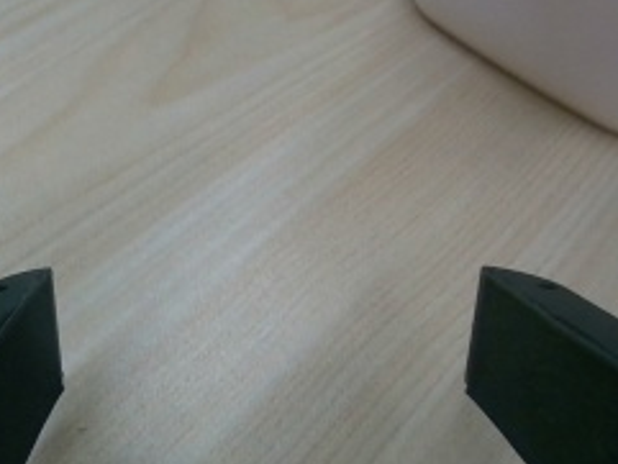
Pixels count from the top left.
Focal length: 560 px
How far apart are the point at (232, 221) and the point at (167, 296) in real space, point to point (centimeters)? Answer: Around 2.5 cm, point to point.
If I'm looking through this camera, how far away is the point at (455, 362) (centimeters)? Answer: Roughly 12.8 cm from the viewpoint.
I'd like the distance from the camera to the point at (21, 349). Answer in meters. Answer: Its depth is about 0.074 m.
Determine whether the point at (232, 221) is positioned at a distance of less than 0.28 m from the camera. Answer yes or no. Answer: Yes.
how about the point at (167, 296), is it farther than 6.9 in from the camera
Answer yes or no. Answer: No.
